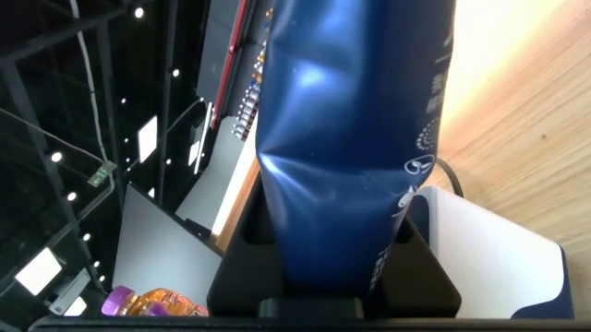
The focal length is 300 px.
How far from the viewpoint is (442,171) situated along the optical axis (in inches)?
10.79

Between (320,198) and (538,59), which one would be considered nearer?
(320,198)

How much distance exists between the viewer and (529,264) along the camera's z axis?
126 millimetres

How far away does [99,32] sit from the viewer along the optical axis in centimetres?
316.2

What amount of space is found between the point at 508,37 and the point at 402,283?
31.0cm

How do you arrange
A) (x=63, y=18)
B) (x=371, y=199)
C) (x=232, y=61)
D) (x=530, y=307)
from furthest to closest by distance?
(x=63, y=18) → (x=232, y=61) → (x=530, y=307) → (x=371, y=199)

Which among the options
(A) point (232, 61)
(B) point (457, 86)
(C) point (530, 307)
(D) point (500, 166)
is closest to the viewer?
(C) point (530, 307)

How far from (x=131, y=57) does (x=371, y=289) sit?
4170mm

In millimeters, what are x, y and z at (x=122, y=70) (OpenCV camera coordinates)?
(-1971, -1135, 3535)

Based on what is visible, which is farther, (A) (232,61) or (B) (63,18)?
(B) (63,18)

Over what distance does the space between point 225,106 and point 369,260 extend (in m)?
2.50

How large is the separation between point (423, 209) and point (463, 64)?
27.9 centimetres

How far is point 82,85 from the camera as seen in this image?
328.2 cm

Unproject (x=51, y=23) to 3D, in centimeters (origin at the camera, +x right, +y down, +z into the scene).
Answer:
(-224.5, -135.4, 284.7)

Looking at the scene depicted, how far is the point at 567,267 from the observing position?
138 mm

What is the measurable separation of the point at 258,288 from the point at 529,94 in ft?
0.80

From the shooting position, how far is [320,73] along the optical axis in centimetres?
4.8

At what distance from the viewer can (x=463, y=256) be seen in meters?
0.12

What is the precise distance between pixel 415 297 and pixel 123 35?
408.1 cm

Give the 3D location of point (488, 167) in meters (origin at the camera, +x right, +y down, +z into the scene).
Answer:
(0.141, -0.001, 0.219)

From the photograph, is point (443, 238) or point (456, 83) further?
point (456, 83)

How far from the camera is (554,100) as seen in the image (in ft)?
0.63

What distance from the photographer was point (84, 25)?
301.2 centimetres
